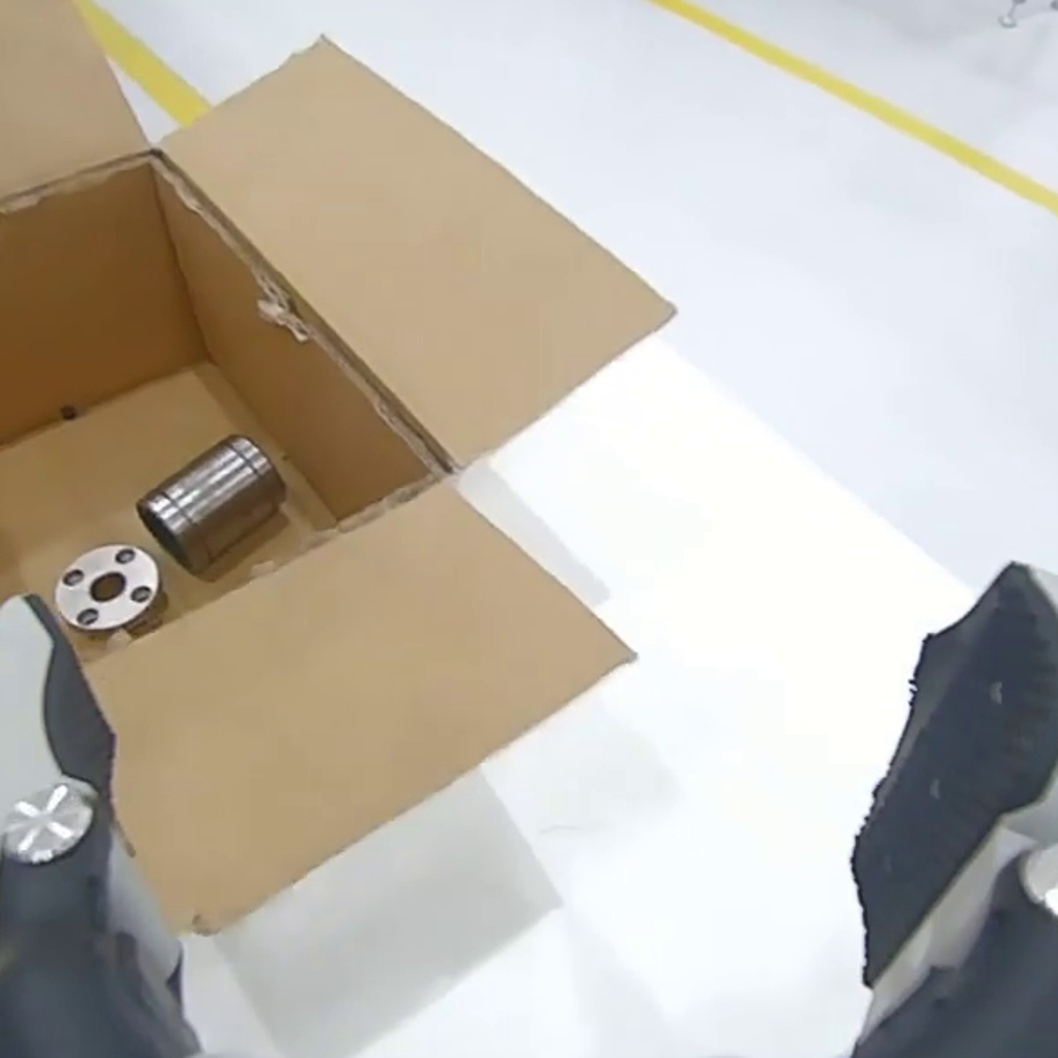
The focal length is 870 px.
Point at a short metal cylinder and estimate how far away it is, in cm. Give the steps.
Position in the image: (228, 492)
Opposite edges: (160, 544), (272, 462)
Apparent size = √((272 − 160)² + (544 − 462)²) = 139 px
Actual size ≈ 7.7 cm
Distance = focal length × actual size / apparent size = 870 × 7.7 / 139 = 48.2 cm
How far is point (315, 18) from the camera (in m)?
2.306
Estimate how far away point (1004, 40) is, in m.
2.491
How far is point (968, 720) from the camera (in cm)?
9.0
